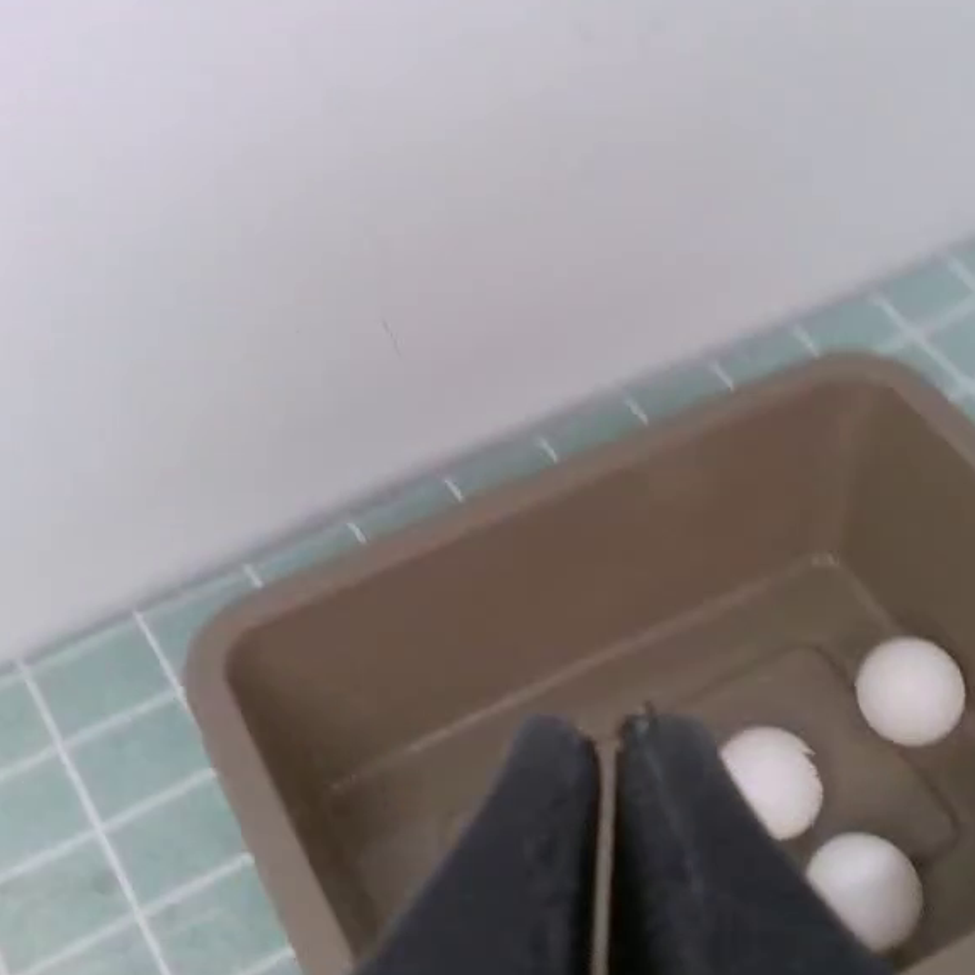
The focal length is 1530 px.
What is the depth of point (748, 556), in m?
0.640
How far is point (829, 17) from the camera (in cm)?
62.6
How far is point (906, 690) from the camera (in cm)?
59.0
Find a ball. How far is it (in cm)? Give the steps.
Location: (911, 688)
Opposite edges: (910, 637), (910, 746)
Size in the image = 746 - 637 = 109 px
Physical size ≈ 4.2 cm
Distance = focal length · physical size / size in the image = 1530 · 4.2 / 109 = 59.0 cm
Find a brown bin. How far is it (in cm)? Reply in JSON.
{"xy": [683, 578], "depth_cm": 62.4}
